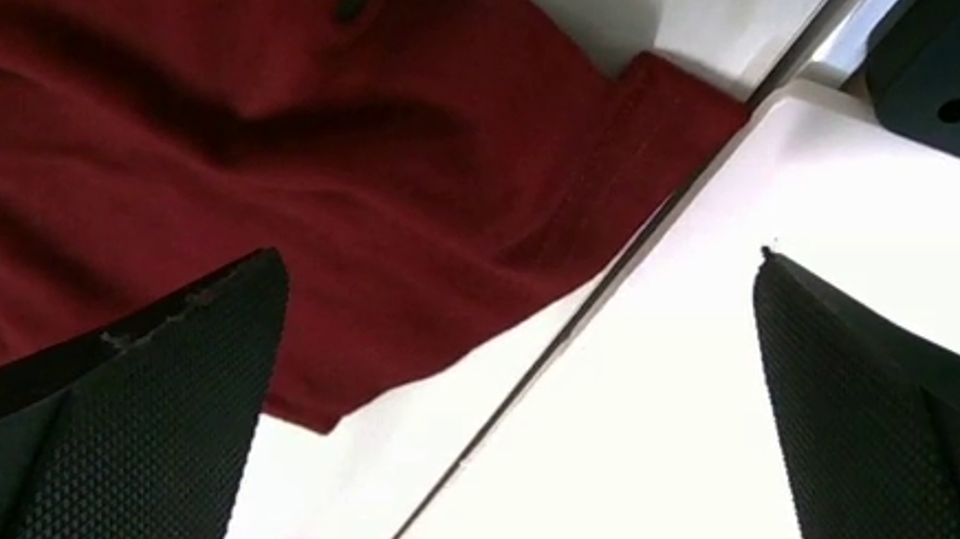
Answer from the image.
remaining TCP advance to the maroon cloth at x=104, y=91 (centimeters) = 3.8
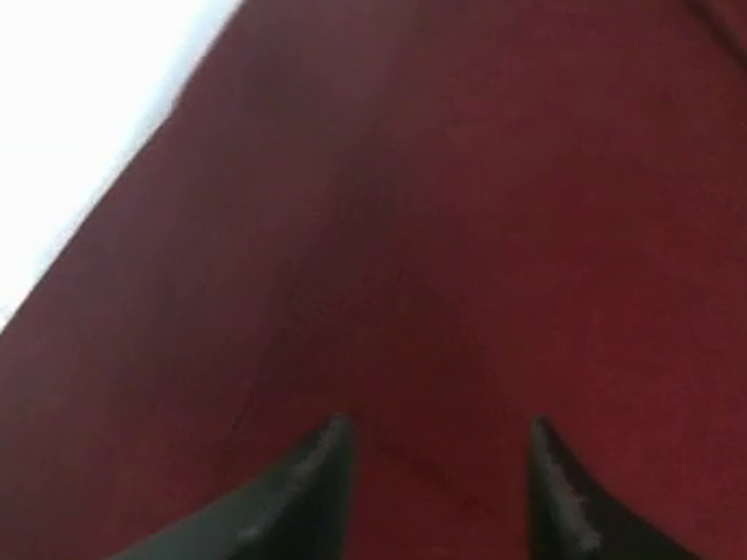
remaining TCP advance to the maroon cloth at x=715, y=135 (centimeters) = 10.1
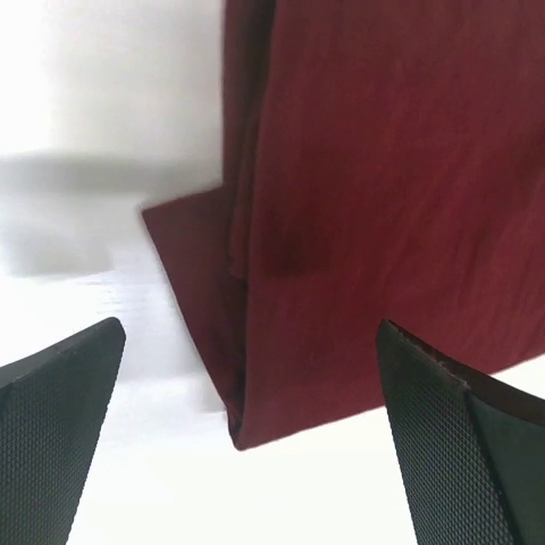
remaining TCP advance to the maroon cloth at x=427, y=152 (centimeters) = 8.1
